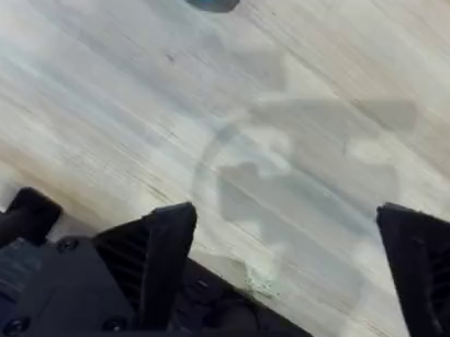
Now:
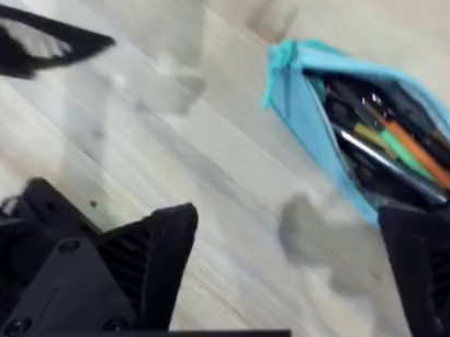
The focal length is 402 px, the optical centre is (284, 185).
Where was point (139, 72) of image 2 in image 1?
out of view
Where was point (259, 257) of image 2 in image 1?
[43, 48]
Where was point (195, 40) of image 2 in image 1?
out of view
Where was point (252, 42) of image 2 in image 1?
out of view
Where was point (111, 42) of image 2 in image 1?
out of view
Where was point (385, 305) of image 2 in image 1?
[180, 87]
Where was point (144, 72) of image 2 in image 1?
out of view
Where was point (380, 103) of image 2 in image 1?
out of view
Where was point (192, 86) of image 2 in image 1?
out of view
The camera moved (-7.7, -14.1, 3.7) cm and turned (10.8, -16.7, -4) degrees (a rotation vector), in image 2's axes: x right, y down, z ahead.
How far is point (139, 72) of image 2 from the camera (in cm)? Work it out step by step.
In image 1: out of view, so can't triangulate
Estimated depth ≈ 45.3 cm
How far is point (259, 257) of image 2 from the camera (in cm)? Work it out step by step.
In image 1: (43, 48)
Lens distortion: small
With the camera's turn undone = (43, 48) rotated by (-10.8, 16.7, 4) degrees = (195, 129)
Shift in y = 129 − 257 = -128 px
Pixels from centre = 129 − 185 = -56 px
Depth = (focal length × move down − pixels from centre × move ahead) / shift = (402 × (-14.1) − (-56) × 3.7) / (-128) = (-5668.2 − (-207.2)) / (-128) = -5461 / (-128) = 42.7 cm
